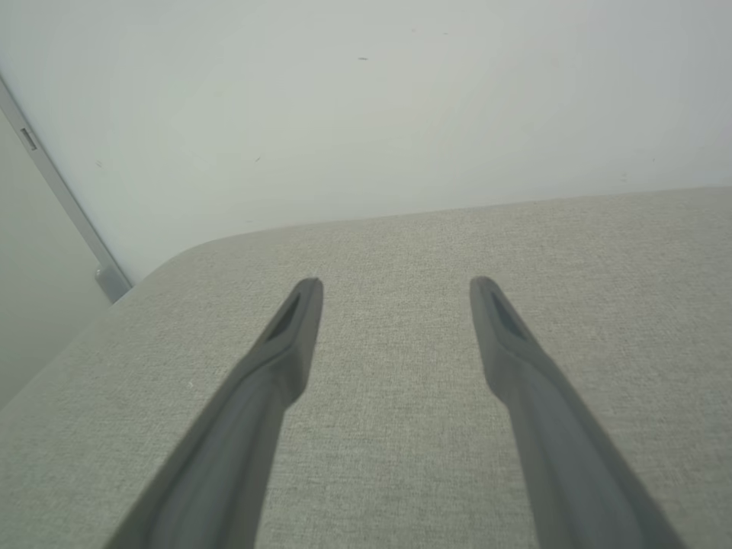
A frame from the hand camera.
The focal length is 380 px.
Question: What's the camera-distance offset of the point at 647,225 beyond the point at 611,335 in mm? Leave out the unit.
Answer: 91

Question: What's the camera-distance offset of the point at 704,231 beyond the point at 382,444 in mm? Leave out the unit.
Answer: 77

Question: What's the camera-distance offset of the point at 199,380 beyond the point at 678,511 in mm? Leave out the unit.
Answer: 136

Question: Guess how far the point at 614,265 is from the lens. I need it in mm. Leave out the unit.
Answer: 264

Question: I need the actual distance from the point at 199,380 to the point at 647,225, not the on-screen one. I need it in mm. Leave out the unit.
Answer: 385

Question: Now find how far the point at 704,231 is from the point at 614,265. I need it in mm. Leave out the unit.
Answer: 98

